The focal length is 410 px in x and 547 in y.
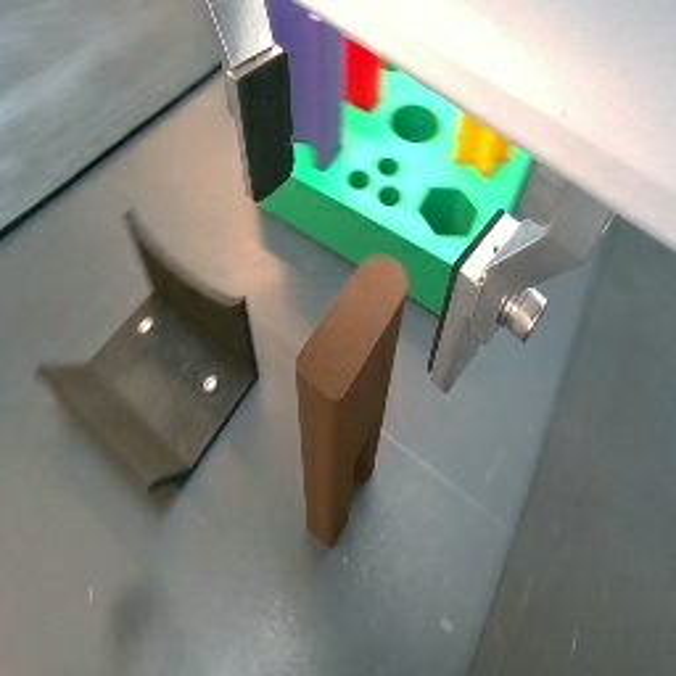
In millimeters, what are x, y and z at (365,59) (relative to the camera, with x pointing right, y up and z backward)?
(35, 203, -397)

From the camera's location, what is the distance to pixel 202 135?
489mm

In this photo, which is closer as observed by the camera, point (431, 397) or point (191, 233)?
point (431, 397)

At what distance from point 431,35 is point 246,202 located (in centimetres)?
38.2

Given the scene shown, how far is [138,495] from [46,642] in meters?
0.080

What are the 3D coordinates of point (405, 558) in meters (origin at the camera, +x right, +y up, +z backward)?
(0.051, -0.112, -0.278)

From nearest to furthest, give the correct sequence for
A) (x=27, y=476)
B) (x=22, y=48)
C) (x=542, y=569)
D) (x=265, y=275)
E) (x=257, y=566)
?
1. (x=542, y=569)
2. (x=257, y=566)
3. (x=27, y=476)
4. (x=265, y=275)
5. (x=22, y=48)

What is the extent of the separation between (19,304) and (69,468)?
14.8 centimetres

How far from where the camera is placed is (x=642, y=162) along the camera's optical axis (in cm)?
6.0

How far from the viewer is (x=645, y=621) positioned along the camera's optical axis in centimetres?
20.1

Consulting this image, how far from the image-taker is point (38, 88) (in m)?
0.430

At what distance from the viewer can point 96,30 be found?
465 millimetres

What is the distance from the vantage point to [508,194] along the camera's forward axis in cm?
37.0

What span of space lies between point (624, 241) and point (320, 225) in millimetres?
289

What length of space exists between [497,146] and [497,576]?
10.61 inches

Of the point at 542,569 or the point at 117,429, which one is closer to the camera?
the point at 542,569

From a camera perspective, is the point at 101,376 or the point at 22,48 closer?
the point at 101,376

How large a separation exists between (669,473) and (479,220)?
192 millimetres

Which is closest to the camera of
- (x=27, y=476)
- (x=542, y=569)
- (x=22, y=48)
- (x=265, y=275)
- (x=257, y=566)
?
(x=542, y=569)

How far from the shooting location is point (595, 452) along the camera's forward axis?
274mm

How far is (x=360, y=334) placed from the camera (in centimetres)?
17.2

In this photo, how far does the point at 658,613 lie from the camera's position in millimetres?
199

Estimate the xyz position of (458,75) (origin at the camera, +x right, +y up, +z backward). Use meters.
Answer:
(0.024, 0.037, -0.076)
